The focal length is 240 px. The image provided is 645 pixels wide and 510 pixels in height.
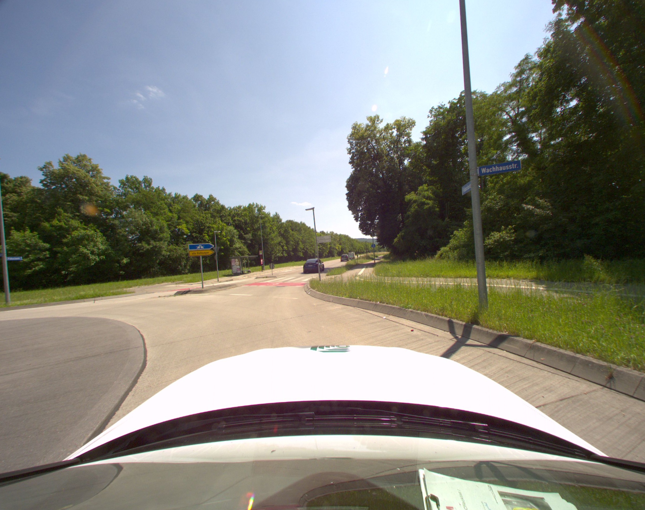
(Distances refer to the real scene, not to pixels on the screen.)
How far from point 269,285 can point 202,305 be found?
678 centimetres

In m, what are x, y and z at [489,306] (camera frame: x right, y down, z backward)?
(3.35, 1.09, -4.97)

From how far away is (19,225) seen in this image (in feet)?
99.3

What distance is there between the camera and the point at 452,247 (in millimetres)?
17946

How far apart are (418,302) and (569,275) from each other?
7.70 meters

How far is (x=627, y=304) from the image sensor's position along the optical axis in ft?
14.1

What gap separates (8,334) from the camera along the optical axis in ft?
19.8

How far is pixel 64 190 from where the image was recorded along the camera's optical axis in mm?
32584

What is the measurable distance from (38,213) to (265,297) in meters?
42.8

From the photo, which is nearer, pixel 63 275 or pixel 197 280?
pixel 197 280

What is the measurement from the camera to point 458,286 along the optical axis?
714 cm

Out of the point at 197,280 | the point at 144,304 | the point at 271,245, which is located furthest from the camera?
the point at 271,245

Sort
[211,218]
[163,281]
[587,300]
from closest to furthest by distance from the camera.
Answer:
[587,300], [163,281], [211,218]

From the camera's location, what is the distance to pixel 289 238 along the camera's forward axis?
75217 mm

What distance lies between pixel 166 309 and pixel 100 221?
37.2 meters

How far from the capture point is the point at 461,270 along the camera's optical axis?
13.0 metres

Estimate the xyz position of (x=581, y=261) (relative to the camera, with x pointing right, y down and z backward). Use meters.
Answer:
(10.28, 0.31, -9.76)

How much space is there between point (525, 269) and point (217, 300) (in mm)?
13363

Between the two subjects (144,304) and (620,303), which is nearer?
(620,303)

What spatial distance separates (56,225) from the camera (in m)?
29.7

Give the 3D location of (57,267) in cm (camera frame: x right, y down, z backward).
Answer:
(-3315, 162, -2964)

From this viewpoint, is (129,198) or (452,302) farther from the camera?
(129,198)

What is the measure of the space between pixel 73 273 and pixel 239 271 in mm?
20669
